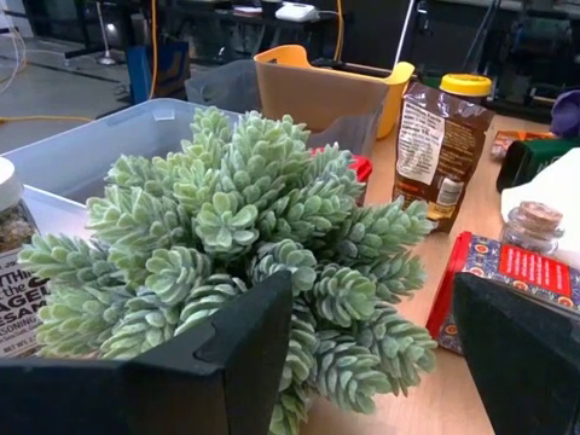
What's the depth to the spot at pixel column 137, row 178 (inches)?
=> 6.0 inches
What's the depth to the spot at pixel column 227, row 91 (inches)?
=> 19.3 inches
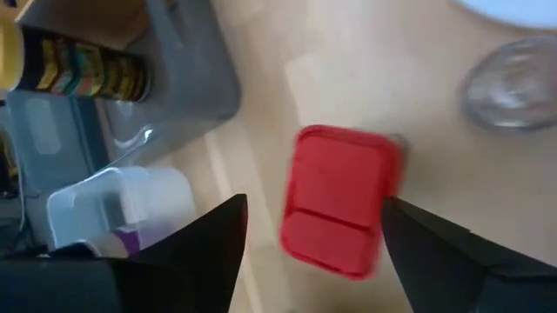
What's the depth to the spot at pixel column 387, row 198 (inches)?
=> 4.0 inches
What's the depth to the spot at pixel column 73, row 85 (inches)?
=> 8.8 inches
